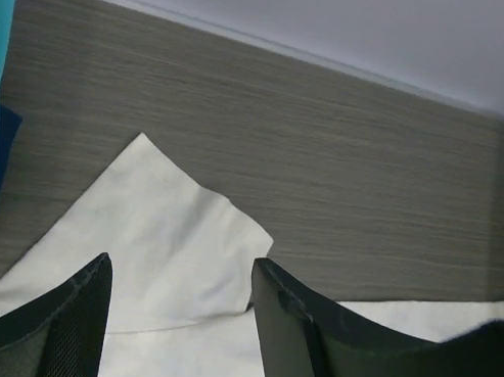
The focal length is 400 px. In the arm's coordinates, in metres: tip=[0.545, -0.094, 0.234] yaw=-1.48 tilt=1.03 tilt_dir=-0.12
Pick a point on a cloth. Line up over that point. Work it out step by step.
Cloth: pixel (10, 120)
Spot straight below the gripper: (107, 261)
Error right in the picture ≈ -0.081 m
Error up in the picture ≈ 0.112 m
Picture right, in the arm's axes = (cos(yaw), sin(yaw)) = (cos(-1.48), sin(-1.48)) = (0.091, -0.996)
Picture up, in the arm's axes = (-sin(yaw), cos(yaw)) = (0.996, 0.091)
Move = error right × picture right + error up × picture up = -0.081 × (0.091, -0.996) + 0.112 × (0.996, 0.091) = (0.104, 0.091) m
Target = tip + move = (0.545, -0.094) + (0.104, 0.091) = (0.649, -0.003) m
Length of the move = √(0.104² + 0.091²) = 0.138 m
Lined up to begin with (within 0.02 m)? 0.138 ≥ 0.02, so no
